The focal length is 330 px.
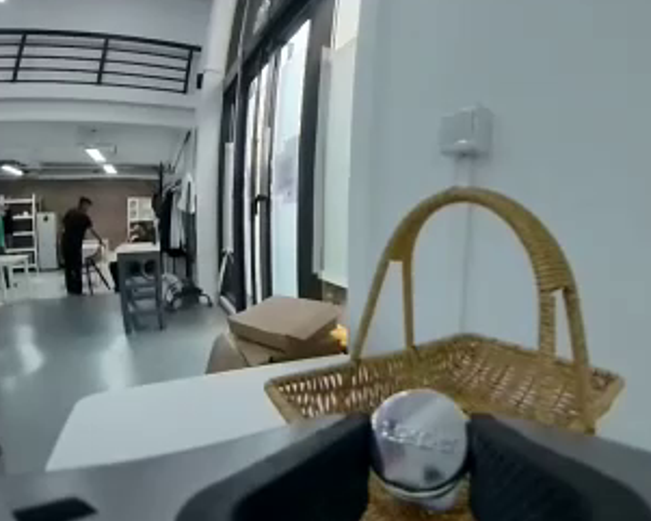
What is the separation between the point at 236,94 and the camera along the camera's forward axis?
3315 mm

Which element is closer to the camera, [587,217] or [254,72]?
[587,217]

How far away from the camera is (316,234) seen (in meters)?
1.877

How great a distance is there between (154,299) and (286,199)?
2.142m

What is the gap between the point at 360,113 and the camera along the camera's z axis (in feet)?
2.631

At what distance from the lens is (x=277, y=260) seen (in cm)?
247.9

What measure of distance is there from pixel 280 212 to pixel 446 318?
189.7 cm

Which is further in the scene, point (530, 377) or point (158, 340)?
point (158, 340)

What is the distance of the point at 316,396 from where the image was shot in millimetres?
213

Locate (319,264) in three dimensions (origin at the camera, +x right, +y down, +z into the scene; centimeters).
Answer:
(-3.8, 2.5, 189.7)

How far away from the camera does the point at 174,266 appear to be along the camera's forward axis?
451.4 cm

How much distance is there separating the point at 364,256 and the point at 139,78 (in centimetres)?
536.1

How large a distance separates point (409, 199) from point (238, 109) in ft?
10.148

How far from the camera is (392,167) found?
721 mm

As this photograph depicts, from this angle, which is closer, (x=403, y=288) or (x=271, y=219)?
(x=403, y=288)

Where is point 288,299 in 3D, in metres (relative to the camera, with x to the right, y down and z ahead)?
(-0.118, 0.123, 1.065)

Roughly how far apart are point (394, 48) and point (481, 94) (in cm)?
31.7

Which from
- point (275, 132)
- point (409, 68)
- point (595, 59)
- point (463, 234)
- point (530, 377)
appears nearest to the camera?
point (530, 377)

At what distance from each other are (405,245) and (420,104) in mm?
533

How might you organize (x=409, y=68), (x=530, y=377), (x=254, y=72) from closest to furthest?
1. (x=530, y=377)
2. (x=409, y=68)
3. (x=254, y=72)

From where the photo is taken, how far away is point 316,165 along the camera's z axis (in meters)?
1.832

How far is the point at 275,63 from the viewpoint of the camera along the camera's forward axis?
2463 millimetres

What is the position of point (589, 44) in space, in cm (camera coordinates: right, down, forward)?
(35.8, -32.2, 31.3)
